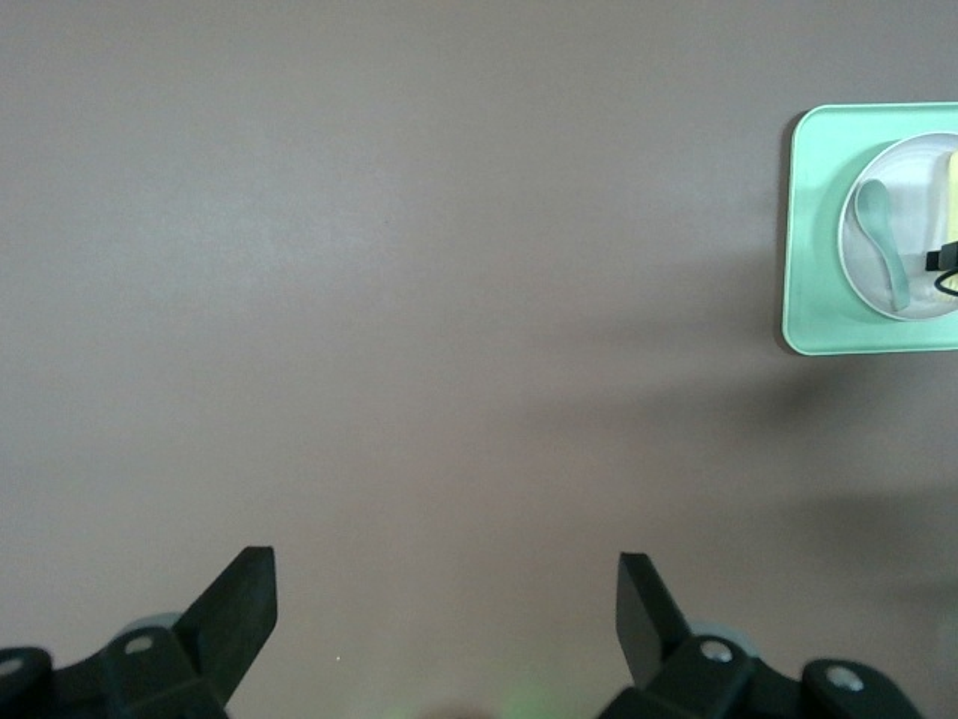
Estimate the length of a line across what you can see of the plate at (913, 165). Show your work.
True size ≈ 19.1 cm
Edge pixels: (898, 141), (898, 319)
Apparent size = 319 − 141 = 178 px
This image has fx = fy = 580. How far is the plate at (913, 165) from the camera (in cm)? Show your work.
Depth = focal length × true size ÷ apparent size = 580 × 19.1 ÷ 178 = 62.2 cm
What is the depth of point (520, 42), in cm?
59.2
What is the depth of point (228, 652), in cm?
12.3
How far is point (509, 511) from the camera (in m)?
0.67
